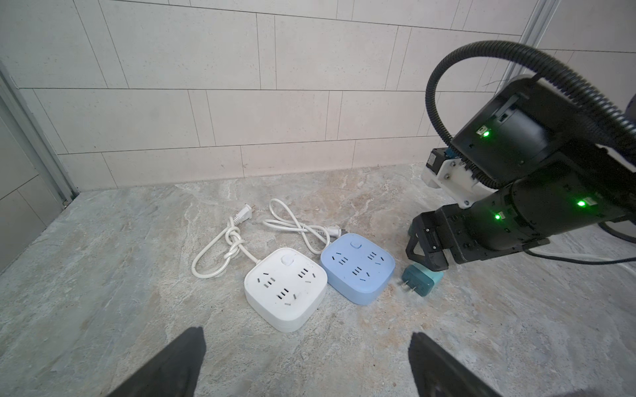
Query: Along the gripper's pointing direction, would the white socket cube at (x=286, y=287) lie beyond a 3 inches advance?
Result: yes
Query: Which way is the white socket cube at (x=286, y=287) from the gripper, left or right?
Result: left
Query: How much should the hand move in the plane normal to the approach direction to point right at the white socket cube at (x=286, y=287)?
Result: 1.0 inches to the left; 5.2 inches down
